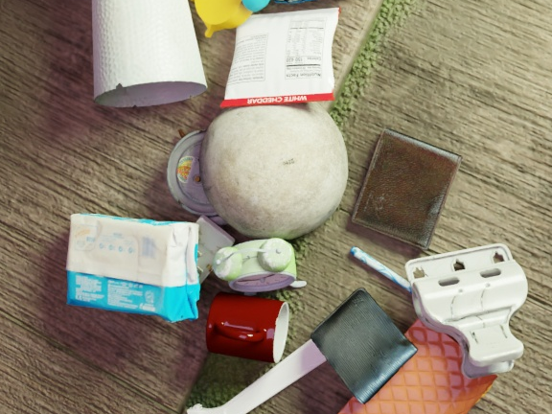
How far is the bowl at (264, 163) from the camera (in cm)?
100.2
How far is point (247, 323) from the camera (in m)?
0.992
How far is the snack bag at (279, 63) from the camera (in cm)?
102.5
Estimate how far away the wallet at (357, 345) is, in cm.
100.0
